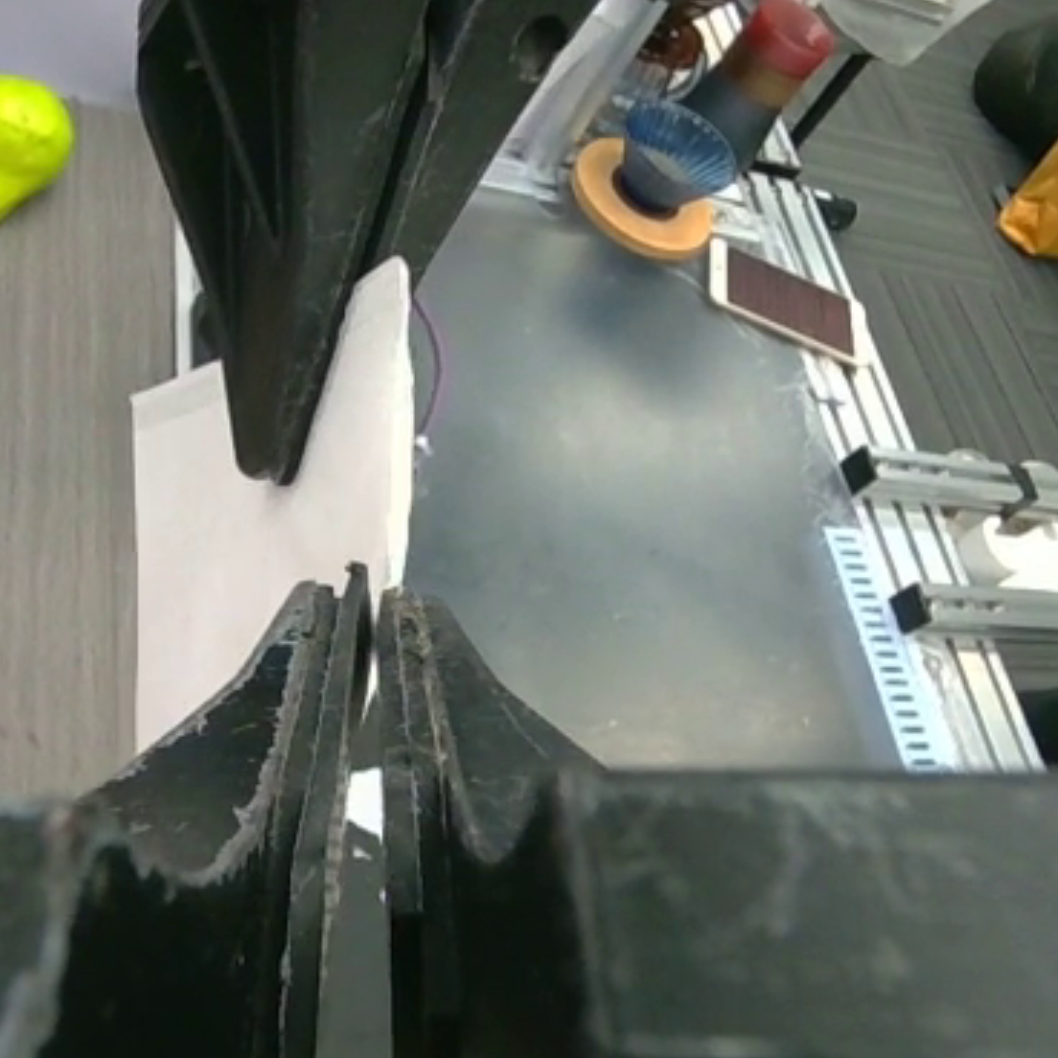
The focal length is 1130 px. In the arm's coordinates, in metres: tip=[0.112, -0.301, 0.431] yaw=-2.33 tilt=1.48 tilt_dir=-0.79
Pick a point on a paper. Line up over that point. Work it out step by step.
Paper: at (228, 544)
Spot straight below the gripper: (47, 1039)
Gap right in the image ≈ -0.010 m, after correcting for the viewing angle (in raw pixels, the point is right of the landing spot)
Gap up in the image ≈ 0.034 m
Image right, in the arm's axes = (cos(yaw), sin(yaw)) = (cos(-2.33), sin(-2.33)) = (-0.688, -0.725)
Image up, in the arm's axes = (-sin(yaw), cos(yaw)) = (0.725, -0.688)
Move = gap right · image right + gap up · image up = -0.010 · (-0.688, -0.725) + 0.034 · (0.725, -0.688) = (0.032, -0.016) m
New position = tip + move = (0.112, -0.301) + (0.032, -0.016) = (0.144, -0.317) m
Distance to move = √(0.032² + (-0.016)²) = 0.036 m
Already lined up (within 0.02 m)? 0.036 ≥ 0.02, so no
